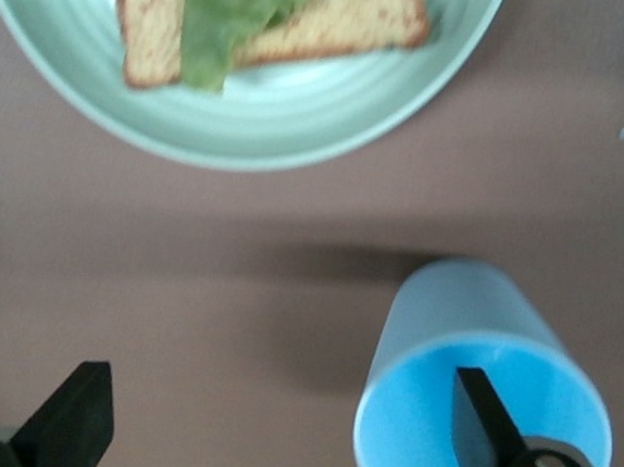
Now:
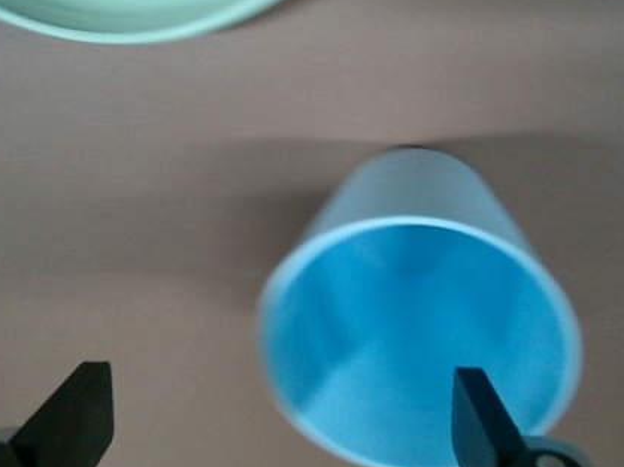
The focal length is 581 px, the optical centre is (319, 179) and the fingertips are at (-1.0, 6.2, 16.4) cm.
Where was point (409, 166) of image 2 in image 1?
[458, 272]
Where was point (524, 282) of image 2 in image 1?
[559, 380]
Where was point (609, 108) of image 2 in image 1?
[621, 234]
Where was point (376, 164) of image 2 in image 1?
[432, 270]
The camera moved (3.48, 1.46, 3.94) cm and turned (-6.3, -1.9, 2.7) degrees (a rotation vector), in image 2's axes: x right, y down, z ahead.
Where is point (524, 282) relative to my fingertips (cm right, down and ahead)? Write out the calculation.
Same point in image 1: (559, 380)
Lens distortion: small
Corrected for the turn = (559, 380) rotated by (6.3, 1.9, -2.7) degrees = (582, 302)
Disparity in x = 582 - 524 = 58 px
Pixels from centre = 582 - 319 = 263 px
Depth = (focal length * move right - pixels from centre * move ahead) / disparity = (581 * 3.48 - 263 * 3.94) / 58 = (2021.88 - 1036.22) / 58 = 985.66 / 58 = 17.0 cm
Right of the camera = (x - centre x) * depth / focal length = (524 - 319) * 17.0 / 581 = 6.0 cm
Down from the camera = (y - centre y) * depth / focal length = (282 - 179) * 17.0 / 581 = 3.0 cm
From the fingertips = (right, down, depth) - fingertips = (6.0, 3.0, 17.0) - (-1.0, 6.2, 16.4) = (7.0, -3.2, 0.6) cm
Would the fingertips close on that exact spot? no
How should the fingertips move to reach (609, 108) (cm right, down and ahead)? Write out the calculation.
Same point in image 1: (621, 234)
Lens distortion: small
Corrected for the turn = (621, 234) rotated by (6.3, 1.9, -2.7) degrees = (646, 155)
Disparity in y = 155 - 108 = 47 px
Pixels from centre = 155 - 179 = -24 px
Depth = (focal length * move down - pixels from centre * move ahead) / disparity = (581 * 1.46 - (-24) * 3.94) / 47 = (848.26 - (-94.56)) / 47 = 942.82 / 47 = 20.1 cm
Right of the camera = (x - centre x) * depth / focal length = (609 - 319) * 20.1 / 581 = 10.0 cm
Down from the camera = (y - centre y) * depth / focal length = (108 - 179) * 20.1 / 581 = -2.5 cm
From the fingertips = (right, down, depth) - fingertips = (10.0, -2.5, 20.1) - (-1.0, 6.2, 16.4) = (11.0, -8.7, 3.7) cm
Would the fingertips close on that exact spot? no
